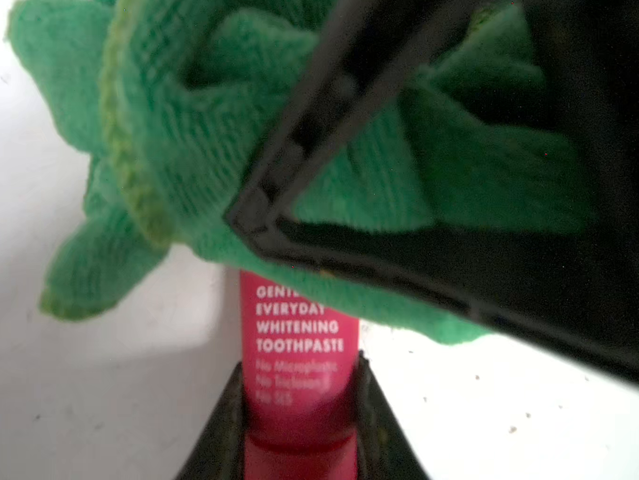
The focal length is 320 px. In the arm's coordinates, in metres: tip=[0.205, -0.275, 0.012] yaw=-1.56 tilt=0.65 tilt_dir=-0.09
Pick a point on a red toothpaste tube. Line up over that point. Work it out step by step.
Red toothpaste tube: at (298, 331)
Where the gripper would land: (296, 372)
Error right in the picture ≈ -0.001 m
Error up in the picture ≈ 0.014 m
Picture right, in the arm's axes = (cos(yaw), sin(yaw)) = (cos(-1.56), sin(-1.56)) = (0.011, -1.000)
Picture up, in the arm's axes = (-sin(yaw), cos(yaw)) = (1.000, 0.011)
Move = error right × picture right + error up × picture up = -0.001 × (0.011, -1.000) + 0.014 × (1.000, 0.011) = (0.014, 0.001) m
New position = tip + move = (0.205, -0.275) + (0.014, 0.001) = (0.219, -0.274) m
Distance to move = √(0.014² + 0.001²) = 0.014 m
Lined up before moving (within 0.02 m)? 0.014 < 0.02, so yes
